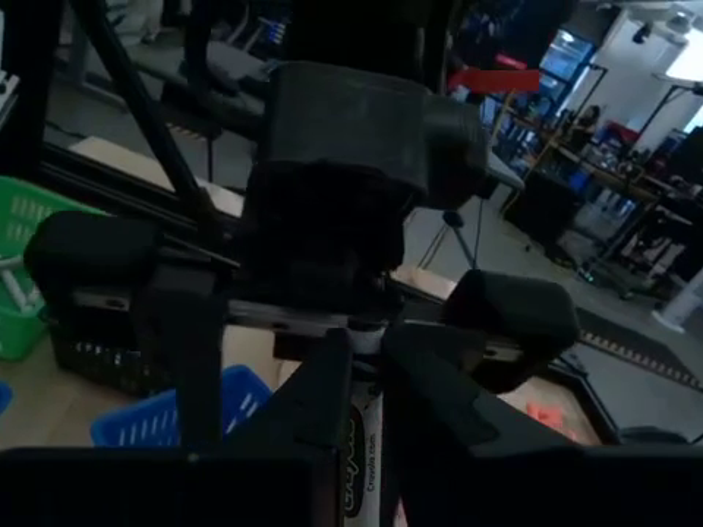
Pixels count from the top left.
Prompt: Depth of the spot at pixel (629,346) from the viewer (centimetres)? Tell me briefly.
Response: Looks like 330 centimetres.

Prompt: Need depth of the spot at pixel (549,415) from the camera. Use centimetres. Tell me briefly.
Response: Roughly 55 centimetres from the viewpoint.

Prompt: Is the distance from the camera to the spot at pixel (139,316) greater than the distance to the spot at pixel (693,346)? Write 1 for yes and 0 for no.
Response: 0

